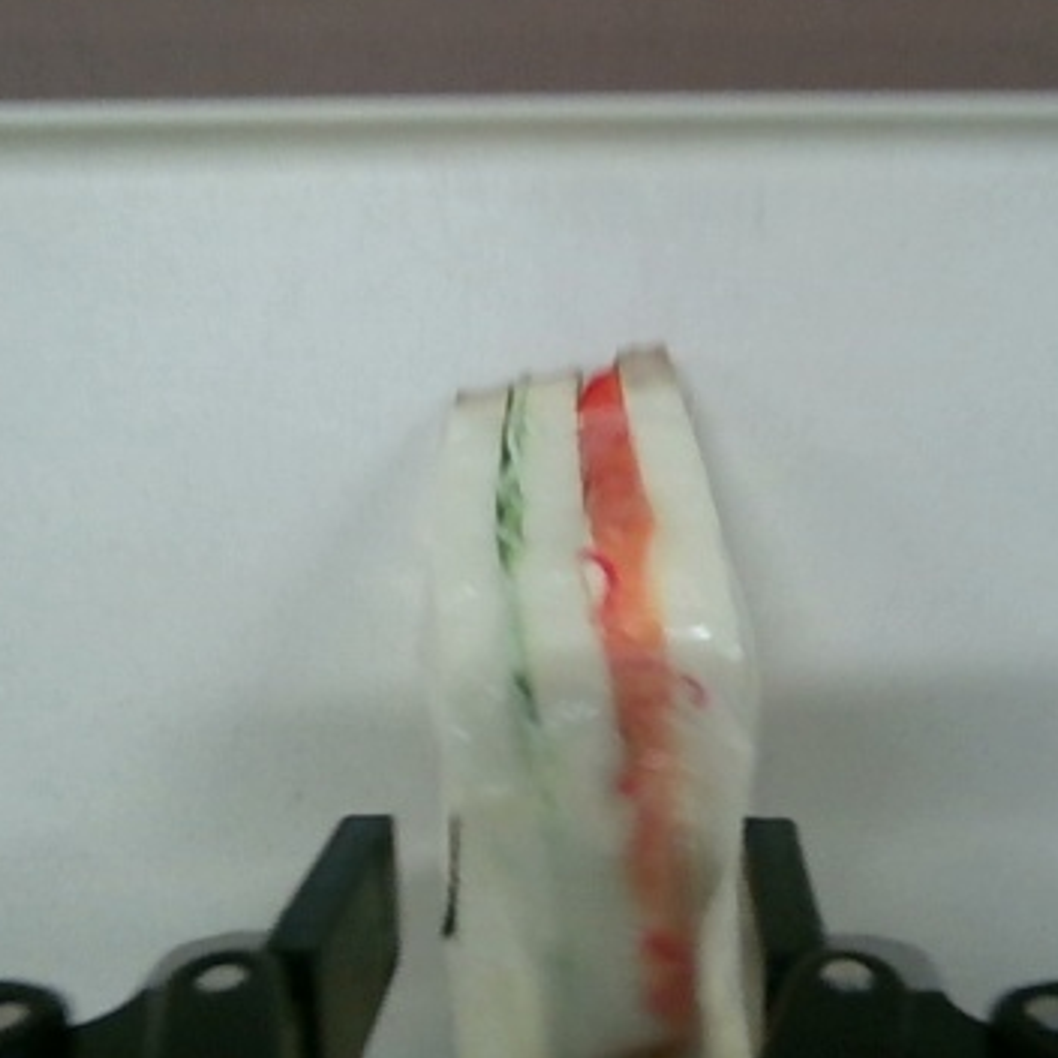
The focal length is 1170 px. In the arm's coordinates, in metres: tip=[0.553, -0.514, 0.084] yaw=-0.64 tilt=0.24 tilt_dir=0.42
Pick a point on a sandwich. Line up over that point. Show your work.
Sandwich: at (596, 758)
Spot straight below the gripper: (573, 872)
Gap right in the picture ≈ 0.003 m
Gap up in the picture ≈ 0.016 m
Picture right, in the arm's axes = (cos(yaw), sin(yaw)) = (cos(-0.64), sin(-0.64)) = (0.802, -0.597)
Picture up, in the arm's axes = (-sin(yaw), cos(yaw)) = (0.597, 0.802)
Move = gap right × picture right + gap up × picture up = 0.003 × (0.802, -0.597) + 0.016 × (0.597, 0.802) = (0.012, 0.011) m
New position = tip + move = (0.553, -0.514) + (0.012, 0.011) = (0.565, -0.503) m
Length of the move = √(0.012² + 0.011²) = 0.016 m
Lined up before moving (within 0.02 m)? 0.016 < 0.02, so yes
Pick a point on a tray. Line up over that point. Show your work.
Tray: at (52, 365)
Spot straight below the gripper: (573, 872)
Gap right in the picture ≈ -0.100 m
Gap up in the picture ≈ 0.084 m
Picture right, in the arm's axes = (cos(yaw), sin(yaw)) = (cos(-0.64), sin(-0.64)) = (0.802, -0.597)
Picture up, in the arm's axes = (-sin(yaw), cos(yaw)) = (0.597, 0.802)
Move = gap right × picture right + gap up × picture up = -0.100 × (0.802, -0.597) + 0.084 × (0.597, 0.802) = (-0.030, 0.127) m
New position = tip + move = (0.553, -0.514) + (-0.030, 0.127) = (0.523, -0.387) m
Length of the move = √((-0.030)² + 0.127²) = 0.130 m
Lined up before moving (within 0.02 m)? 0.130 ≥ 0.02, so no
